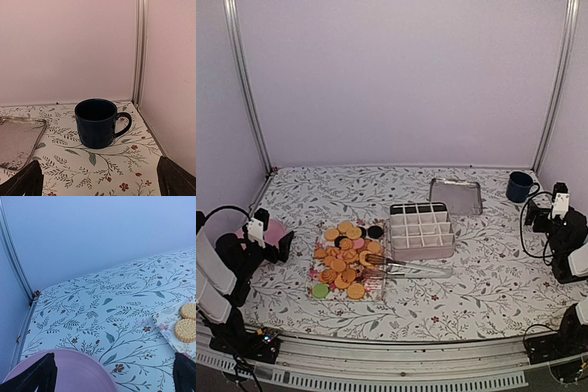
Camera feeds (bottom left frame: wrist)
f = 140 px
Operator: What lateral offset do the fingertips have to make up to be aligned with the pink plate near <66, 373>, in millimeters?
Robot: The left/right displacement of the pink plate near <66, 373> relative to the tool tip is 74 millimetres left.
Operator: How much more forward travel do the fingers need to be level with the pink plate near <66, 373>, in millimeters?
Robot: In the pointing direction, the distance still to close between the jaws and the pink plate near <66, 373> is 47 millimetres.
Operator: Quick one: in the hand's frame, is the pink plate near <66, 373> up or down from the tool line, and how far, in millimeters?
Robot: Seen from the wrist camera, the pink plate near <66, 373> sits off the gripper axis vertically, at 104 millimetres down.
